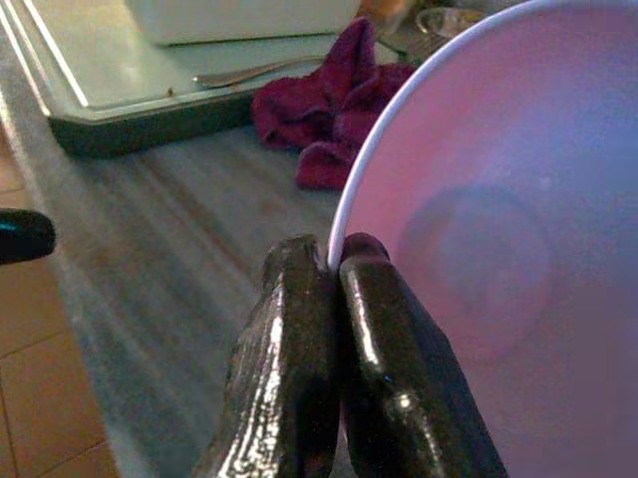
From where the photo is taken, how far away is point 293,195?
22.9 centimetres

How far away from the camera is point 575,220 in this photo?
13.7cm

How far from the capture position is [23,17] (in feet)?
1.001

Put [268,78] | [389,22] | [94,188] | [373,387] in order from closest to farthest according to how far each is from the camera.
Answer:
[373,387], [94,188], [268,78], [389,22]

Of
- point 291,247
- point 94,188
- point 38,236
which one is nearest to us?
point 291,247

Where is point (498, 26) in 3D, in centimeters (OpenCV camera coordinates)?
(3.8, -4.2, 8.3)

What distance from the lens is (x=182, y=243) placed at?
7.73 inches

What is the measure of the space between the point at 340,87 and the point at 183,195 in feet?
0.394

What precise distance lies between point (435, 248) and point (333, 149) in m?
0.114

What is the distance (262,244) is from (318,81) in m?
0.124

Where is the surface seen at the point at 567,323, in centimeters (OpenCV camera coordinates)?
(8.8, 3.3, 14.0)

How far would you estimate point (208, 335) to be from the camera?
164 mm

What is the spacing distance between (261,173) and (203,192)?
0.120 ft

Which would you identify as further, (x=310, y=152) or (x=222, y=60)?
(x=222, y=60)

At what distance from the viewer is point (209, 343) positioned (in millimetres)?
162

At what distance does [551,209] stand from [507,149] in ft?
0.092

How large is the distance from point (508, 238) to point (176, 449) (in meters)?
0.134

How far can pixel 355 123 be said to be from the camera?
0.227 metres

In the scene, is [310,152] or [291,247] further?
[310,152]

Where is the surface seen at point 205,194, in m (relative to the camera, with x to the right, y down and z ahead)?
(-0.062, -0.019, 0.222)

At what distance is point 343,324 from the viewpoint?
70mm

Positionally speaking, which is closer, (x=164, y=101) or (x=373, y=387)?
(x=373, y=387)

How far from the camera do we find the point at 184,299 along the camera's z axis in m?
0.175
